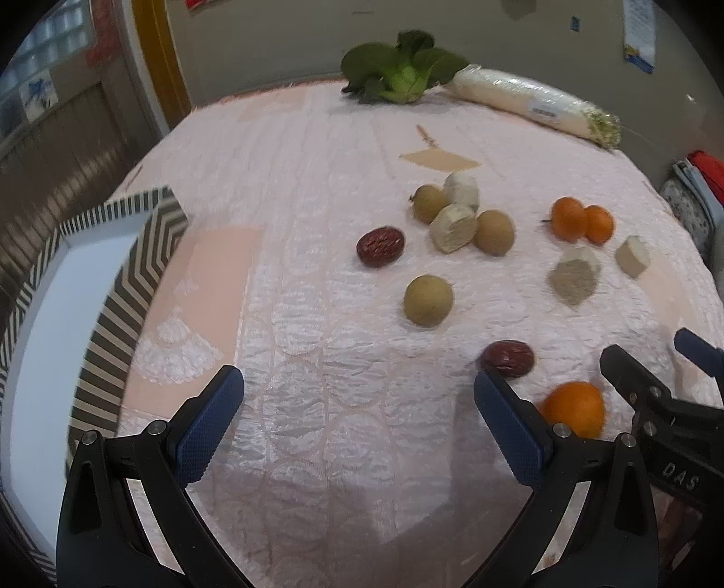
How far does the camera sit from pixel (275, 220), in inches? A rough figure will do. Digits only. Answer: 7
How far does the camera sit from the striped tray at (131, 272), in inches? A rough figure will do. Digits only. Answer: 5
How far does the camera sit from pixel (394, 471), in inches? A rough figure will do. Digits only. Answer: 4
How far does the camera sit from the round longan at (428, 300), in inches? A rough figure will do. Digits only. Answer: 5
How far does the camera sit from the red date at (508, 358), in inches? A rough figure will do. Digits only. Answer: 4
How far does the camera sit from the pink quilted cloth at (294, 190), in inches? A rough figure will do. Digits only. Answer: 8
